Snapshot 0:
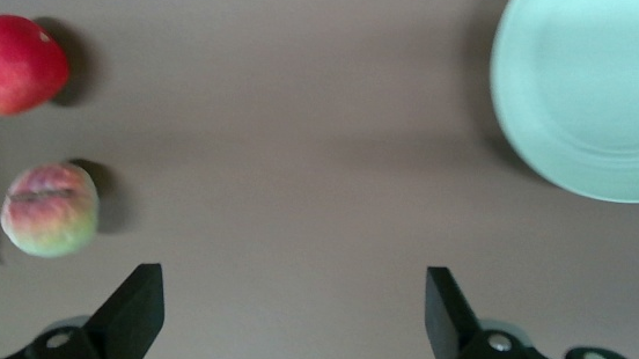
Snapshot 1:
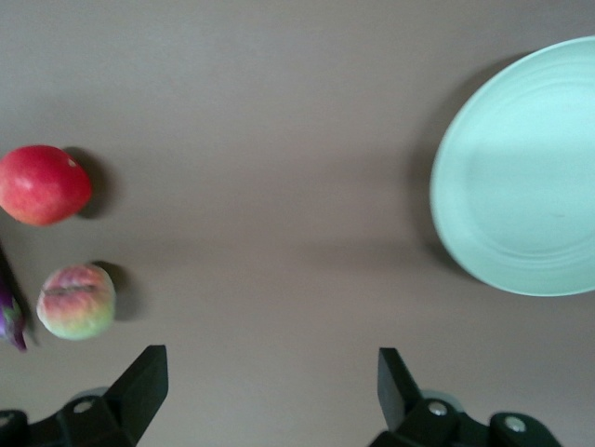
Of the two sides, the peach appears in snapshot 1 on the left.
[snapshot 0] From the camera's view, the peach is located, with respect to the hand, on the left.
